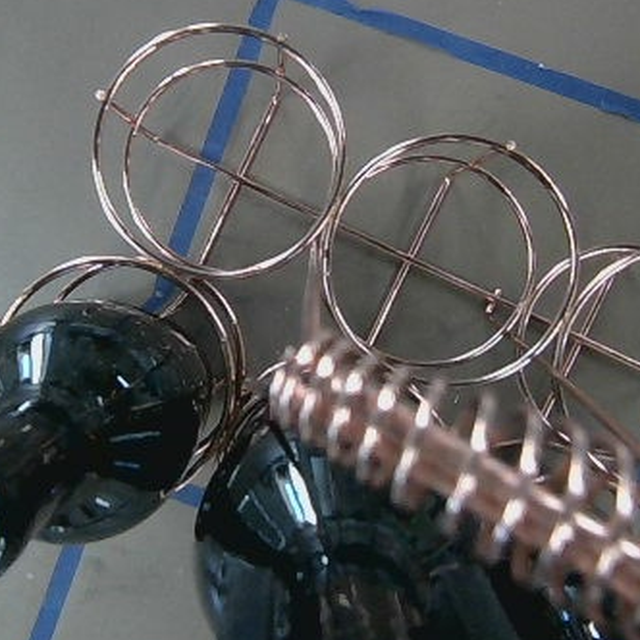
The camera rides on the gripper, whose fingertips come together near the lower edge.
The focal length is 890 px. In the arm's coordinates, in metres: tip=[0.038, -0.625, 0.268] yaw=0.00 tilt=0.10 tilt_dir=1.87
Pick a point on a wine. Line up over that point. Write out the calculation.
Wine: pixel (295, 515)
Where the gripper would land: (357, 624)
Error right in the picture ≈ -0.011 m
Error up in the picture ≈ 0.011 m
Picture right, in the arm's axes = (cos(yaw), sin(yaw)) = (cos(0.00), sin(0.00)) = (1.000, 0.000)
Picture up, in the arm's axes = (-sin(yaw), cos(yaw)) = (0.000, 1.000)
Move = error right × picture right + error up × picture up = -0.011 × (1.000, 0.000) + 0.011 × (0.000, 1.000) = (-0.011, 0.011) m
Target = tip + move = (0.038, -0.625) + (-0.011, 0.011) = (0.027, -0.614) m
Distance to move = √((-0.011)² + 0.011²) = 0.016 m
Lined up before the move (within 0.02 m)? 0.016 < 0.02, so yes
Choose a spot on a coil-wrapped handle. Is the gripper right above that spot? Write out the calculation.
Coil-wrapped handle: pixel (575, 548)
Where the gripper would land: (357, 624)
Error right in the picture ≈ 0.040 m
Error up in the picture ≈ 0.013 m
Picture right, in the arm's axes = (cos(yaw), sin(yaw)) = (cos(0.00), sin(0.00)) = (1.000, 0.000)
Picture up, in the arm's axes = (-sin(yaw), cos(yaw)) = (0.000, 1.000)
Move = error right × picture right + error up × picture up = 0.040 × (1.000, 0.000) + 0.013 × (0.000, 1.000) = (0.040, 0.013) m
Target = tip + move = (0.038, -0.625) + (0.040, 0.013) = (0.078, -0.612) m
Distance to move = √(0.040² + 0.013²) = 0.042 m
Lined up (within 0.02 m)? 0.042 ≥ 0.02, so no
